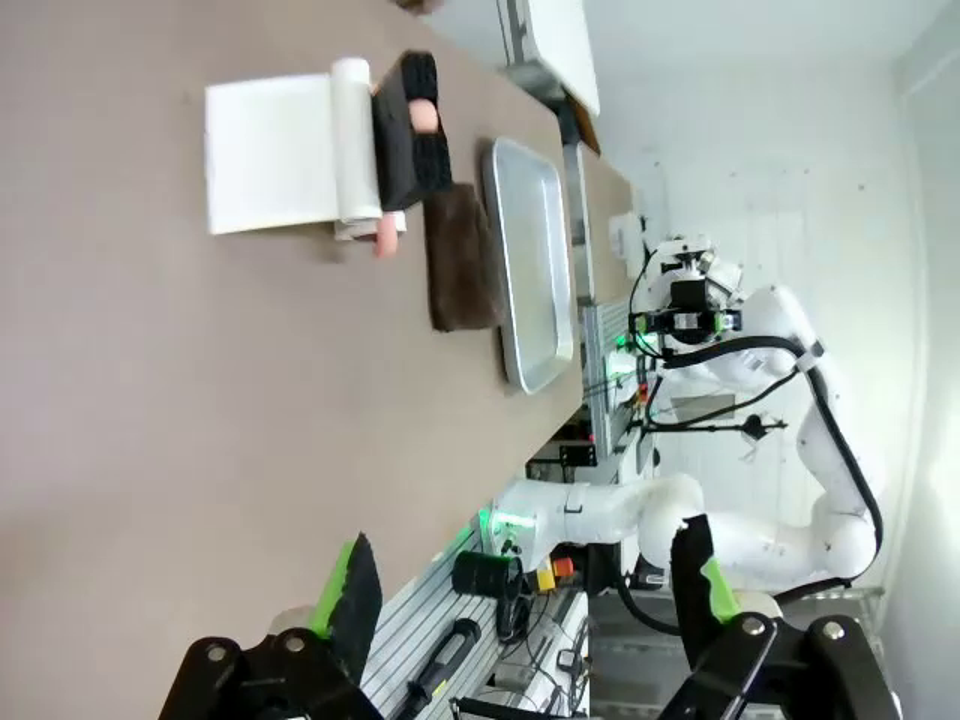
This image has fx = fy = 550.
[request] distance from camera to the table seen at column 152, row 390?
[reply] 0.274 metres
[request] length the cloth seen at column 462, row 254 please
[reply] 0.164 metres
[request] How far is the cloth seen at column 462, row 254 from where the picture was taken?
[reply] 0.591 metres
